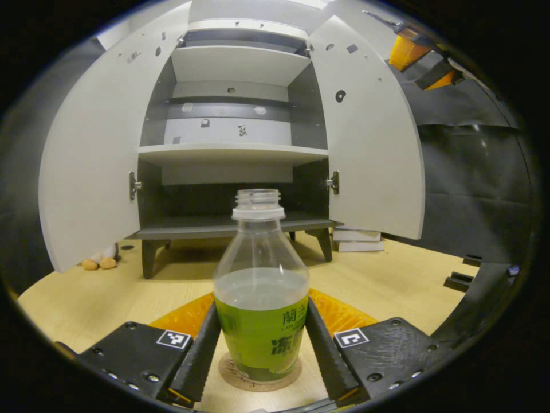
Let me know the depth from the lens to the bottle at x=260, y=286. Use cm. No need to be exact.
~9 cm
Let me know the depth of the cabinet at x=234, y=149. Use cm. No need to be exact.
~36 cm
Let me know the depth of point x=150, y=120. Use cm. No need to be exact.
~36 cm
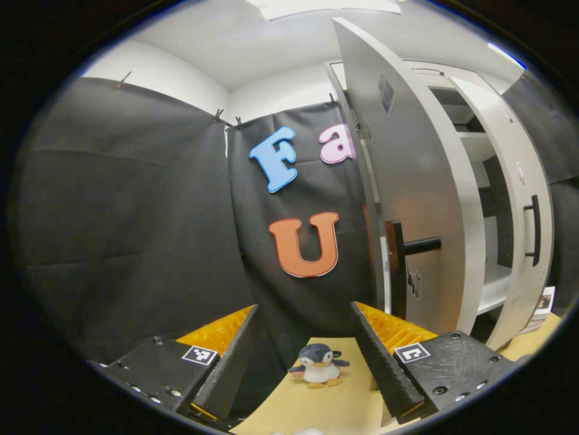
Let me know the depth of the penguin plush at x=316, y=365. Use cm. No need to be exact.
~44 cm
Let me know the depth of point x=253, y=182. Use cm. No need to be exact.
~98 cm
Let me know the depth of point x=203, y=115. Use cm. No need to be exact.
~81 cm
